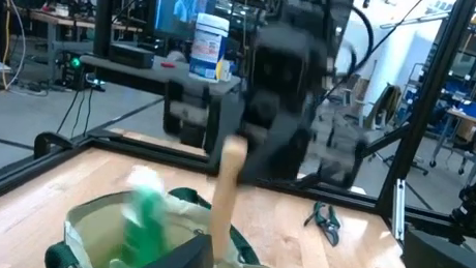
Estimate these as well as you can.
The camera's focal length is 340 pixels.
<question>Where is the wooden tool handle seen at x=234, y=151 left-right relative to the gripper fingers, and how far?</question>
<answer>left: 0.038 m</answer>
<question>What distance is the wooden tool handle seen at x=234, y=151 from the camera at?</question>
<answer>0.226 m</answer>
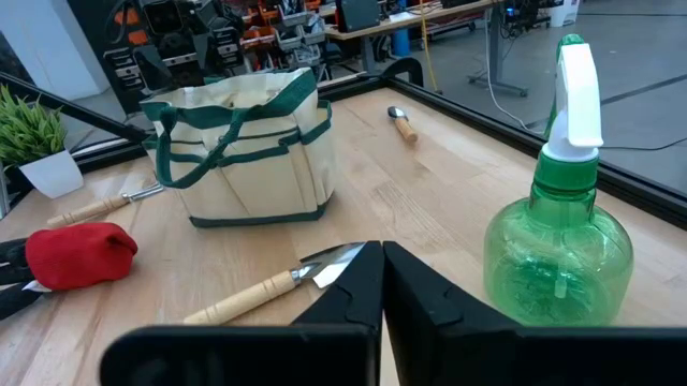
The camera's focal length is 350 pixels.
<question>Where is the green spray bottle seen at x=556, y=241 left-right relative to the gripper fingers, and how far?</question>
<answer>right: 0.115 m</answer>
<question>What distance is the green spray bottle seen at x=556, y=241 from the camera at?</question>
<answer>0.204 m</answer>
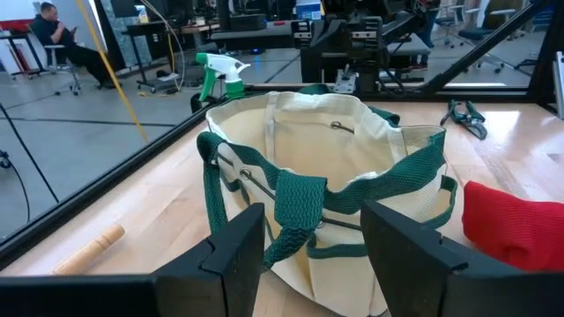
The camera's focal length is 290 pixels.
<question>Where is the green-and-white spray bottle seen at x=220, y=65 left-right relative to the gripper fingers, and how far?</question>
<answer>left: 0.115 m</answer>
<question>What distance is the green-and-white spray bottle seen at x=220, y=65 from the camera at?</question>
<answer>0.465 m</answer>
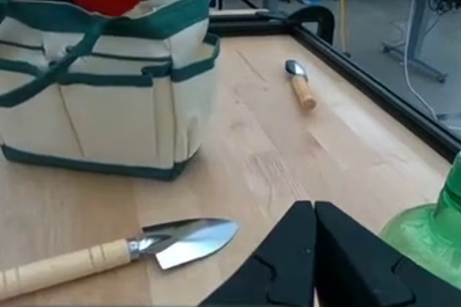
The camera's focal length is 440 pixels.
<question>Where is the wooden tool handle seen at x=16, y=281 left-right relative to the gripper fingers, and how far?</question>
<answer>left: 0.162 m</answer>
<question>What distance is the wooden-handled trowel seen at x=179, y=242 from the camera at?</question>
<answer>0.310 m</answer>
